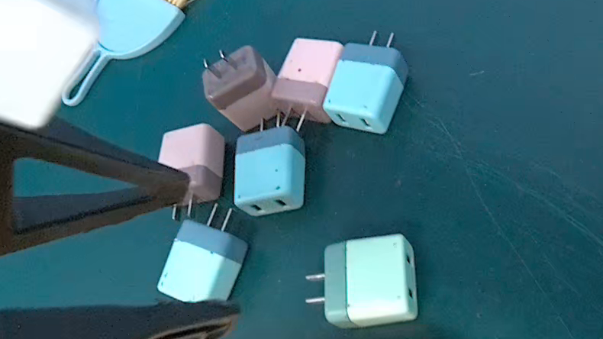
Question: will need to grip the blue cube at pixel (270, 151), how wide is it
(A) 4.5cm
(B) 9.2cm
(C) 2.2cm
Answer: A

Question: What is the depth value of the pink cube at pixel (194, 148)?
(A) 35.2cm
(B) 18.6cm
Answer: A

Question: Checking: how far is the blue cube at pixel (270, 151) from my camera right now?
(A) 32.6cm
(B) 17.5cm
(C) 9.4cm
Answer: A

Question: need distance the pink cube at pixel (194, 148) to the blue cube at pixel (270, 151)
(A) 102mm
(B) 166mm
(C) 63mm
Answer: C

